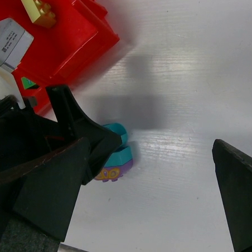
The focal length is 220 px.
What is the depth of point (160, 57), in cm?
29.2
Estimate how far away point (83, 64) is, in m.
0.302
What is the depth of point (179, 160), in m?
0.303
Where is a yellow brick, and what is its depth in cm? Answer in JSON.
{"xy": [37, 11], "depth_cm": 30.9}
